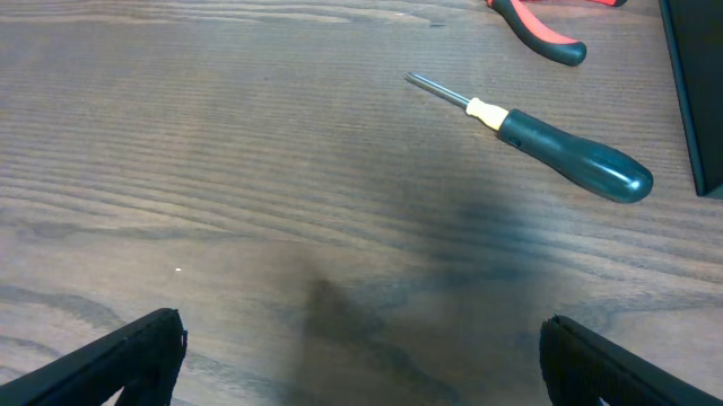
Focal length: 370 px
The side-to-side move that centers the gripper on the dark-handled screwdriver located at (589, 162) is 112 millimetres to the right.
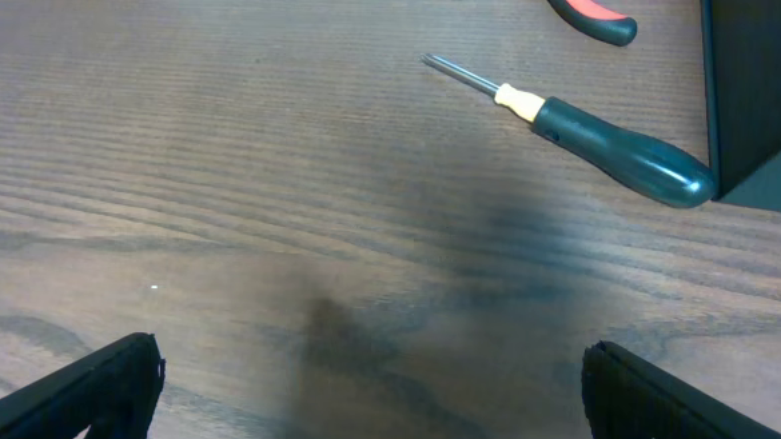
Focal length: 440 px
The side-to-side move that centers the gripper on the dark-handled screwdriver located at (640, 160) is 112 millimetres to the right.
